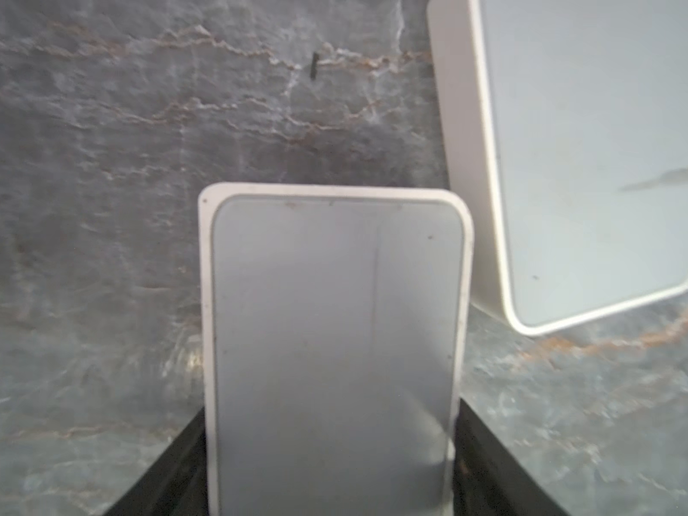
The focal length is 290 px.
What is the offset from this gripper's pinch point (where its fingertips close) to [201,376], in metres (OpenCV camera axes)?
(-0.044, -0.010, 0.006)

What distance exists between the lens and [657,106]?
0.09 meters

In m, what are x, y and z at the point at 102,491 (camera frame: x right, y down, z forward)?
(-0.088, 0.079, 0.102)

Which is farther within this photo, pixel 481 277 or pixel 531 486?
pixel 481 277

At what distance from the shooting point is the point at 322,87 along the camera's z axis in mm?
93

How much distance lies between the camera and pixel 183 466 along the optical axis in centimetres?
6.8

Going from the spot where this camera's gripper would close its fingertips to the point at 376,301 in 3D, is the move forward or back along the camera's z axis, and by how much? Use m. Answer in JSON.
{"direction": "back", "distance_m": 0.020}

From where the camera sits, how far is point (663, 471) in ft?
0.47

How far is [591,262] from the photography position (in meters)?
0.09

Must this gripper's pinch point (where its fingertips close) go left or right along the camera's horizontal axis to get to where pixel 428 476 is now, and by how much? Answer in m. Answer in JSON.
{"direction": "right", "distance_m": 0.029}

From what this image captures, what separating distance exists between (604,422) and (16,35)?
248mm

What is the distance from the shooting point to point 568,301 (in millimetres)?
94

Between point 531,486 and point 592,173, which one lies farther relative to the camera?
point 592,173

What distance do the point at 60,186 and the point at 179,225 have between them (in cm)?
3.6

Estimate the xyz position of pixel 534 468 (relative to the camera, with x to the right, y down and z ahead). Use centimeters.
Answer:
(8.1, 8.5, 13.1)

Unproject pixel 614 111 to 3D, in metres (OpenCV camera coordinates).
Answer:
(0.076, -0.039, 0.086)

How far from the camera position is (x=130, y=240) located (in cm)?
9.0

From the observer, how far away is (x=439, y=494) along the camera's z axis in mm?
83

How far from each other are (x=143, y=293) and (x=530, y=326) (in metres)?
0.12

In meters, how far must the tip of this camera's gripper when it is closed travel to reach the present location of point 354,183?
0.07

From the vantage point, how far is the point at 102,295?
0.299 ft

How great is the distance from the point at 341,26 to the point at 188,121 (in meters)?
0.06

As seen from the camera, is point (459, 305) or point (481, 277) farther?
point (481, 277)

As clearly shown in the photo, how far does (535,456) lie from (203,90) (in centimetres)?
18.4
